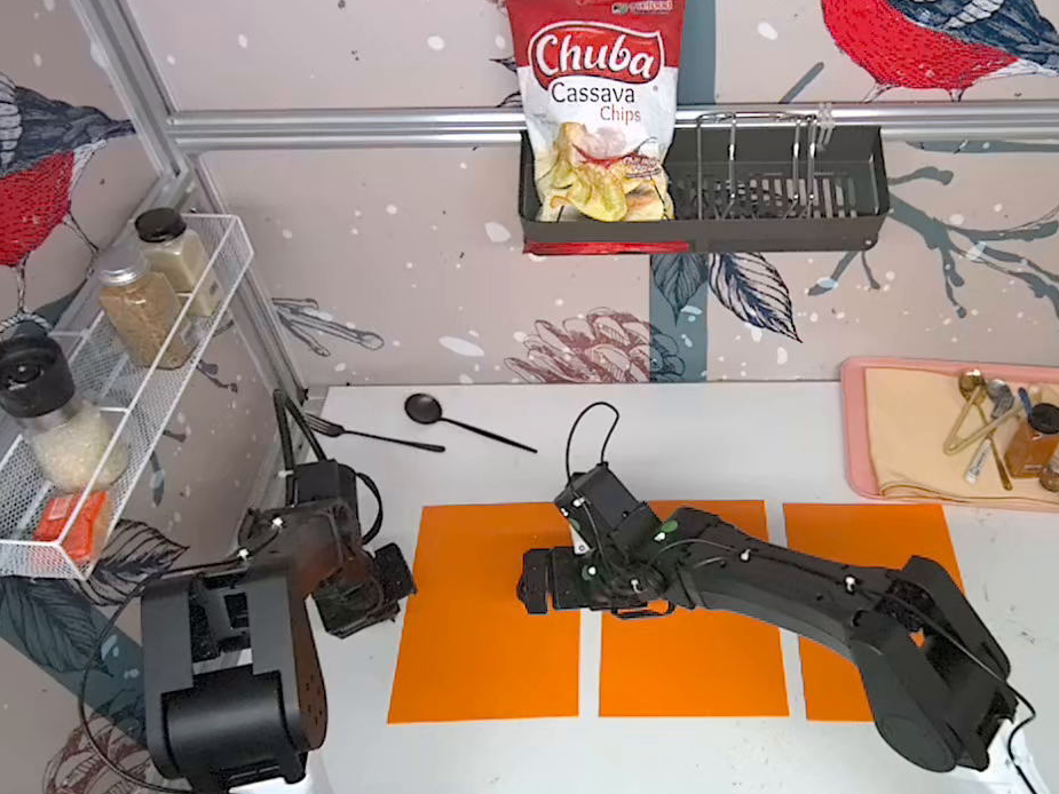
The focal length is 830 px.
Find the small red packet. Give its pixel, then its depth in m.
(70, 521), 0.644 m
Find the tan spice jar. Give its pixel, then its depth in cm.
(172, 247), 81.5 cm
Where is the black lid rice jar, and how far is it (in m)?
(29, 380), 0.643 m
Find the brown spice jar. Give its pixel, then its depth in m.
(139, 307), 0.761 m
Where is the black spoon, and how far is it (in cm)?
(423, 407), 118.6 cm
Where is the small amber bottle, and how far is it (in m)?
(1032, 447), 1.068 m
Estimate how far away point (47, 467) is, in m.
0.695
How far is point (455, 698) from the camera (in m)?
0.925
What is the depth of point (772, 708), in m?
0.920
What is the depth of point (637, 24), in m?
0.841
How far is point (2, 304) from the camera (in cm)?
75.7
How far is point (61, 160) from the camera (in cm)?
81.6
